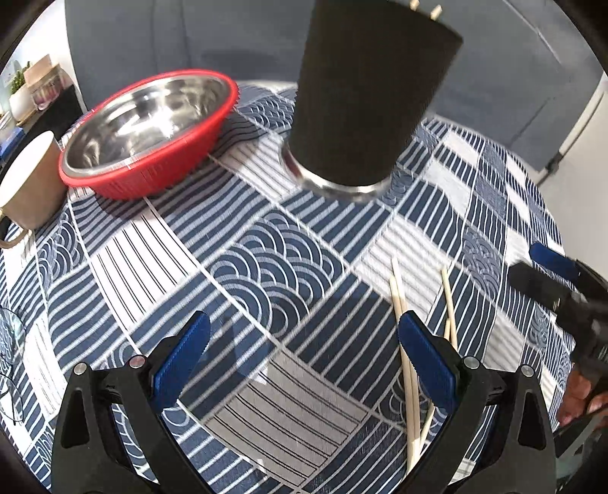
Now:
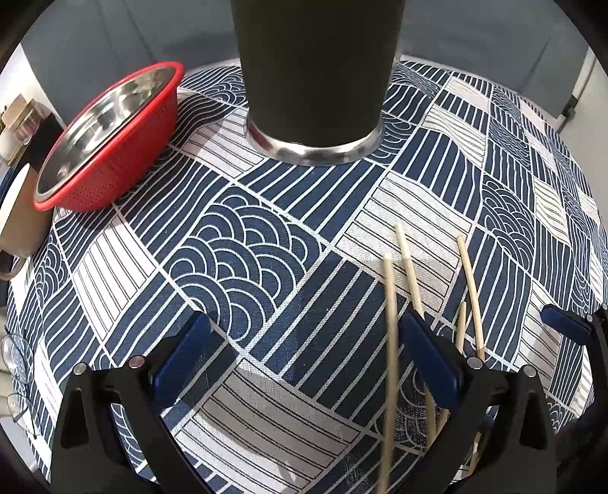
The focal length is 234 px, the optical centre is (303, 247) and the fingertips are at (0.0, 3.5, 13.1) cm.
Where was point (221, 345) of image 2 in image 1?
[261, 340]
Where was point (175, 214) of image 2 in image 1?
[218, 222]
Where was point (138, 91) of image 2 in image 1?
[184, 91]
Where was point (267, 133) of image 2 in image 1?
[303, 166]
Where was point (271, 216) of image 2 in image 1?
[307, 239]
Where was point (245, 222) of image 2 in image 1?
[286, 241]
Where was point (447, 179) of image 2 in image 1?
[437, 224]
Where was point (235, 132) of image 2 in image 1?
[271, 156]
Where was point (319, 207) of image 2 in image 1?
[344, 236]
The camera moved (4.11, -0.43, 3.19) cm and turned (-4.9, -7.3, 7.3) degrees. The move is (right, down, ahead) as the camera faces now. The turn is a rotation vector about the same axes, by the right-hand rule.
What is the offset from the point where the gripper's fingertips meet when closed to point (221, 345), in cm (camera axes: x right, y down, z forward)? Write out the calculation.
In image 1: (261, 340)
Lens distortion: too large to triangulate
Depth ~ 10.9 cm
Right of the camera ~ -4.2 cm
Down from the camera ~ 5.1 cm
From the fingertips = (right, down, depth) - fingertips = (-4.2, 5.1, 10.9) - (0.0, 3.5, 13.1) = (-4.2, 1.6, -2.2) cm
Is that point where the fingertips would close? maybe
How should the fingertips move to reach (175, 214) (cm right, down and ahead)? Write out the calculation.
In image 1: (218, 222)
Lens distortion: too large to triangulate
Depth ~ 14.1 cm
Right of the camera ~ -8.7 cm
Down from the camera ~ -2.3 cm
From the fingertips = (right, down, depth) - fingertips = (-8.7, -2.3, 14.1) - (0.0, 3.5, 13.1) = (-8.7, -5.8, 1.0) cm
Is that point where the fingertips would close? no
